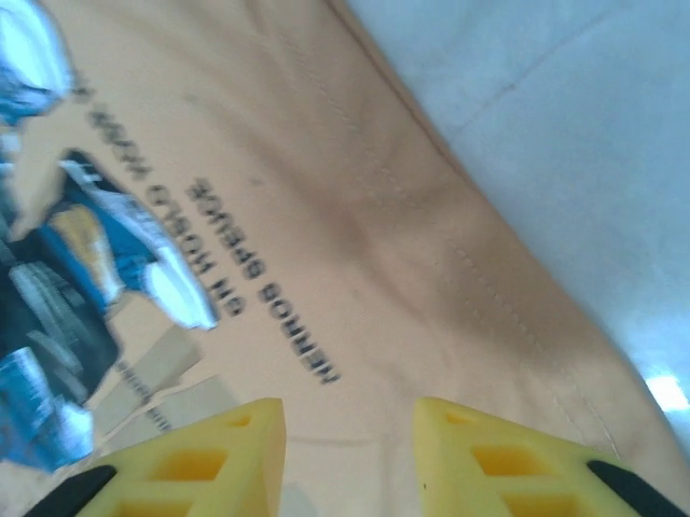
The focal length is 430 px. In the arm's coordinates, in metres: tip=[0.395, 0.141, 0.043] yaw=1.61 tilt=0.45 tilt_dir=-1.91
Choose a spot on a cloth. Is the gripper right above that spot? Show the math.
Cloth: at (370, 285)
Spot straight below the gripper: (393, 350)
Gap right in the picture ≈ -0.007 m
Gap up in the picture ≈ 0.019 m
Picture right, in the arm's axes = (cos(yaw), sin(yaw)) = (cos(1.61), sin(1.61)) = (-0.039, 0.999)
Picture up, in the arm's axes = (-sin(yaw), cos(yaw)) = (-0.999, -0.039)
Move = gap right · picture right + gap up · picture up = -0.007 · (-0.039, 0.999) + 0.019 · (-0.999, -0.039) = (-0.019, -0.008) m
Goal = tip + move = (0.395, 0.141) + (-0.019, -0.008) = (0.376, 0.133) m
Distance to move = √((-0.019)² + (-0.008)²) = 0.021 m
Lined up (within 0.02 m)? 0.021 ≥ 0.02, so no
